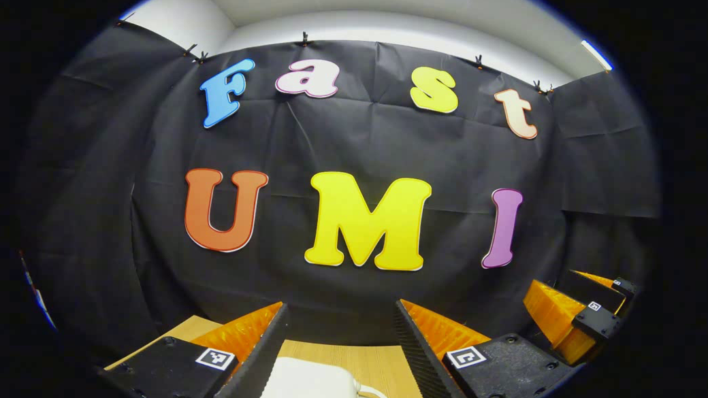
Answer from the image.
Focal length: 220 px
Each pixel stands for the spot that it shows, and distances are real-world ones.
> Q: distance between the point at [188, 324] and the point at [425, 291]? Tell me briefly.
Best guess: 80.8 cm.
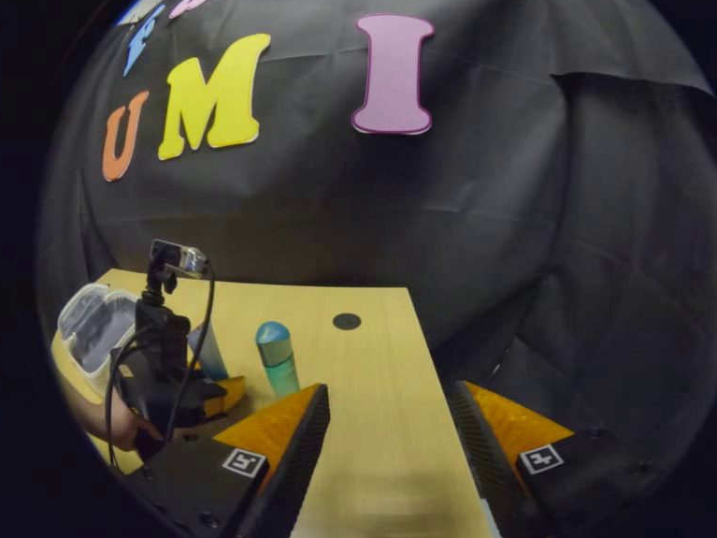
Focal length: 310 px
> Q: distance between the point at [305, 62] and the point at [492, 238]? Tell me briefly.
Best guess: 67.2 cm.
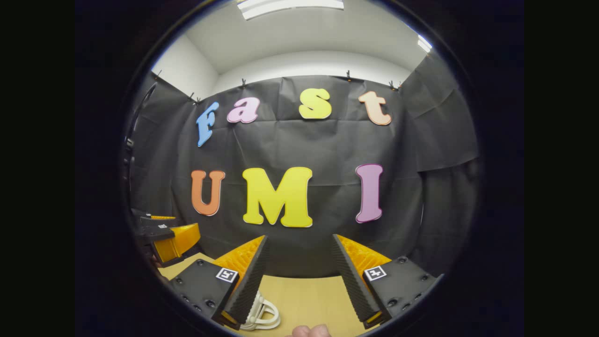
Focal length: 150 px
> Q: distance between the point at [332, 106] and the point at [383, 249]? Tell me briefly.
Best guess: 94.4 cm.
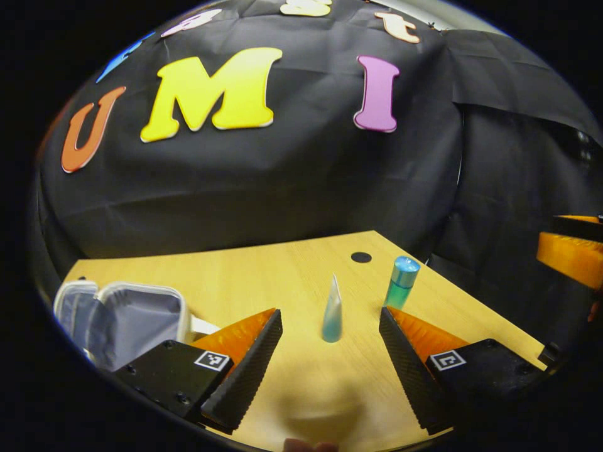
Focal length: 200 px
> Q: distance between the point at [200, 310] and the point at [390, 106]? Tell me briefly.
Best guess: 73.1 cm.
